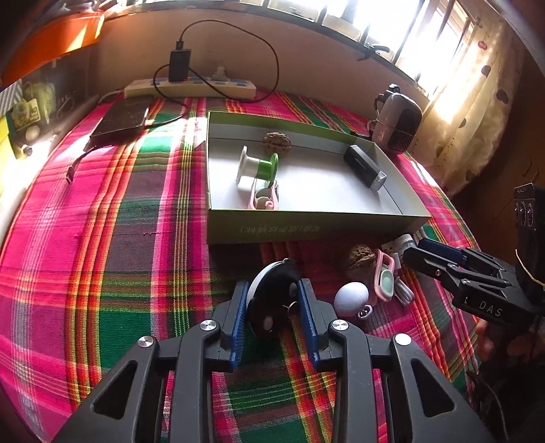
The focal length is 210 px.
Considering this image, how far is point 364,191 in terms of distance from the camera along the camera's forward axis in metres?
0.24

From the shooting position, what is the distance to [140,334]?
0.09 metres

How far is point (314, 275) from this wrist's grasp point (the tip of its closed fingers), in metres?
0.04

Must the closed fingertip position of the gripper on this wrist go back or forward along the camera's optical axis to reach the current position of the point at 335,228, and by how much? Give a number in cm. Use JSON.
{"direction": "forward", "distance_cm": 3.0}

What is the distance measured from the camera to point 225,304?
0.10 m

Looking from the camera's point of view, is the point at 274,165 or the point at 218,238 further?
the point at 274,165

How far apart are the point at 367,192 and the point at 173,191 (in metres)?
0.22

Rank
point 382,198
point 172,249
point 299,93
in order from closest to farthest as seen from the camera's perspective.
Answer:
point 172,249 < point 382,198 < point 299,93

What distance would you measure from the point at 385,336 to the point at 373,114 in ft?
2.19

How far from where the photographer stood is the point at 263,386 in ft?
0.31

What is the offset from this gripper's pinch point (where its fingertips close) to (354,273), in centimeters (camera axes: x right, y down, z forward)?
(6.0, -0.4, 1.3)

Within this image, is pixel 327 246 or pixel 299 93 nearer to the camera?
pixel 327 246

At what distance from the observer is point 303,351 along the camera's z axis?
0.12m

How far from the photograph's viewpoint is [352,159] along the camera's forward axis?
25.4 centimetres

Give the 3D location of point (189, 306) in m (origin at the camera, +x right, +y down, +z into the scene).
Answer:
(-0.050, 0.045, 0.114)

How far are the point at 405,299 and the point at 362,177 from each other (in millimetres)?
164

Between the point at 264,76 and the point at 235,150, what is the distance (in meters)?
0.35

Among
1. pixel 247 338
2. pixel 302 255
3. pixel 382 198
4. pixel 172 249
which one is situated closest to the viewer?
pixel 247 338

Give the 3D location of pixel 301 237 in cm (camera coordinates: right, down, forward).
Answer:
(2.3, 0.5, 16.0)

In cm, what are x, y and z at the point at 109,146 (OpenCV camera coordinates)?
(-18.9, -9.9, 17.4)

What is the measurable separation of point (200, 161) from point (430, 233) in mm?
312

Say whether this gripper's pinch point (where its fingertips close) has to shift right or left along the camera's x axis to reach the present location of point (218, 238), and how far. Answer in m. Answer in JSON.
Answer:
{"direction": "left", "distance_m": 0.036}

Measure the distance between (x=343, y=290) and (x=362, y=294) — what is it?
0.043ft

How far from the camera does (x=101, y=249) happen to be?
4.47 inches

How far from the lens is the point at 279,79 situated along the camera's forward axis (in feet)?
1.40

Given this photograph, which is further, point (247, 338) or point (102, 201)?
point (102, 201)

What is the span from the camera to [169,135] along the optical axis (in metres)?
0.21
